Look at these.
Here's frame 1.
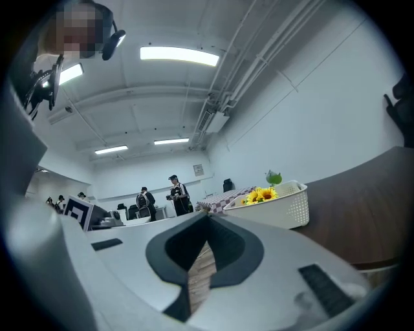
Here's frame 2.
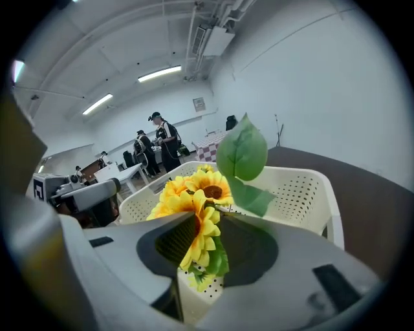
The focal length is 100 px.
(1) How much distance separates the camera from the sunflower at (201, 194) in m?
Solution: 0.11 m
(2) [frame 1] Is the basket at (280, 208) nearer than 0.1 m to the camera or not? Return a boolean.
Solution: False
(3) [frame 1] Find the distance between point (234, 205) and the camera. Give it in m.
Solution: 0.51 m
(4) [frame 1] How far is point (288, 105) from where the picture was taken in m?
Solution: 1.36 m
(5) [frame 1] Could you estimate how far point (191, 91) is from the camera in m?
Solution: 2.26 m
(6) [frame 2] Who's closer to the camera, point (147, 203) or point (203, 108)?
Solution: Point (147, 203)
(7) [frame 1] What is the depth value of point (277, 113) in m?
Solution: 1.62 m
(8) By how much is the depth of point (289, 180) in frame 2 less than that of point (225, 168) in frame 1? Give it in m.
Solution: 3.57 m
